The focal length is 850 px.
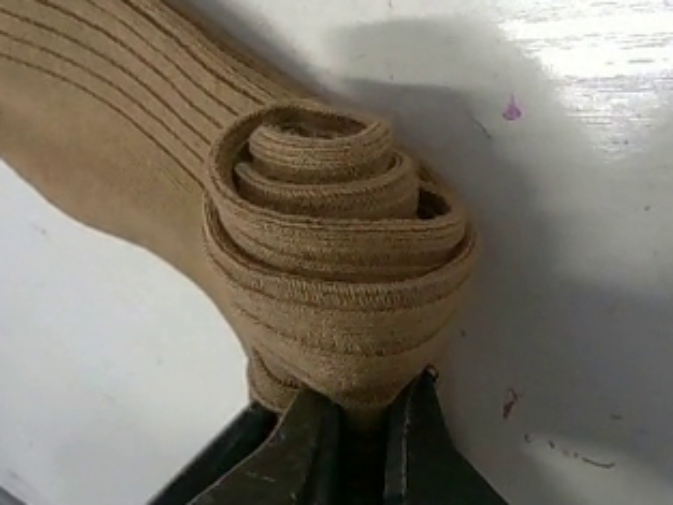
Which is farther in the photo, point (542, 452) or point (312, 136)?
point (542, 452)

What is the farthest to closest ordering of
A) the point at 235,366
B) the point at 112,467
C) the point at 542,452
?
the point at 112,467, the point at 235,366, the point at 542,452

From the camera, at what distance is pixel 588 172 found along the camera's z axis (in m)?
0.117

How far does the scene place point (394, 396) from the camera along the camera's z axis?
127 mm

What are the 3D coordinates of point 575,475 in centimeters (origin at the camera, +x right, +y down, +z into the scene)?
(4.5, 4.2, 15.4)

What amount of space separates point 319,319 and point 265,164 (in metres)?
0.025

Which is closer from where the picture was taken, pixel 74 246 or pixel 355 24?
pixel 355 24

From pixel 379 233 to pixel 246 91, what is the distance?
42mm

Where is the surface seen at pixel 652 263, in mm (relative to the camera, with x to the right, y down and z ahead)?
(45, 2, 117)

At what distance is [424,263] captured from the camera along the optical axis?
126mm

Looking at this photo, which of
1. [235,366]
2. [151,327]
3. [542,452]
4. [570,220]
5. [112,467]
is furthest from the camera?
[112,467]

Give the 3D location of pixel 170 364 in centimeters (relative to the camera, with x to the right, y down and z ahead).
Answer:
(-5.0, 3.4, 25.9)

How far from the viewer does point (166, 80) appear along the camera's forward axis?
15.8cm

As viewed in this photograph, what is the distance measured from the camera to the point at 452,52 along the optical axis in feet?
0.403

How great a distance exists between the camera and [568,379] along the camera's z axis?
0.464ft

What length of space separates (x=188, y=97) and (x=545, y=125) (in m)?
0.069

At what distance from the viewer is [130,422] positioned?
316 mm

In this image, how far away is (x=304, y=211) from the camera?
126 millimetres

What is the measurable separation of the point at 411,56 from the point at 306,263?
0.115ft

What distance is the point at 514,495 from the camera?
0.171 m

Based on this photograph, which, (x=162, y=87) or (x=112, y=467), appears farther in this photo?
(x=112, y=467)

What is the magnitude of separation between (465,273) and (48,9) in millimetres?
96

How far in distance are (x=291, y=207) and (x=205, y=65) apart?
0.130ft
